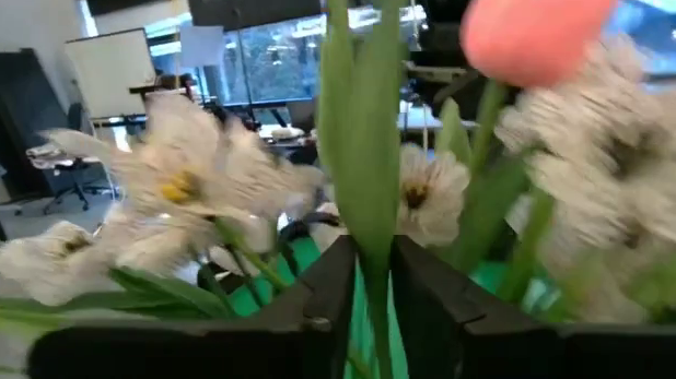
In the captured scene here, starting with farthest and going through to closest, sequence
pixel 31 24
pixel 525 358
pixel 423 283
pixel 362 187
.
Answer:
pixel 31 24 → pixel 362 187 → pixel 423 283 → pixel 525 358

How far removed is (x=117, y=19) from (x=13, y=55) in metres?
1.069

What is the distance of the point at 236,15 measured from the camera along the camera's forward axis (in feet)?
11.121

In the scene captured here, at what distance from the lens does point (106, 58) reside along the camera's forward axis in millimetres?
3817

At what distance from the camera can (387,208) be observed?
0.100 meters

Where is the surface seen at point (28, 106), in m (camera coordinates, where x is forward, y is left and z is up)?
(3.762, 3.293, 0.886)

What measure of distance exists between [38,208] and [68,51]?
1.765m

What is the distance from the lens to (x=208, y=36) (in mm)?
3318

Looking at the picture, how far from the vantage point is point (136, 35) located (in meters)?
3.693

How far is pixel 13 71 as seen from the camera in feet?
11.938

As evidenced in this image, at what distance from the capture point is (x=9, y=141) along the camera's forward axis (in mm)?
3716

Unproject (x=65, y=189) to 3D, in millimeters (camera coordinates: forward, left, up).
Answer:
(4091, 3165, 0)

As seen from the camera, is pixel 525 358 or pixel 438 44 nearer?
pixel 525 358

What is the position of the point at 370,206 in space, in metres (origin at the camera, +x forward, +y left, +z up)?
(0.099, -0.009, -0.005)

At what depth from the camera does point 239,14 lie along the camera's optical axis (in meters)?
3.382

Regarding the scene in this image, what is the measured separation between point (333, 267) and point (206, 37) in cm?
373.8

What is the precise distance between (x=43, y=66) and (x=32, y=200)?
153.9 centimetres

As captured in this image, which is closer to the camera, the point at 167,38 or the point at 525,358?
the point at 525,358

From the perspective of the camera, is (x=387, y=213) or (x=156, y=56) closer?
(x=387, y=213)

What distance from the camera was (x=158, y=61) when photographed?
3777 millimetres

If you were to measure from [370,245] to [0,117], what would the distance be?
5000 millimetres

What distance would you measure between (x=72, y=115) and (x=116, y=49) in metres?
1.008

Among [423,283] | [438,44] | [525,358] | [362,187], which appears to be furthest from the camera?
[438,44]
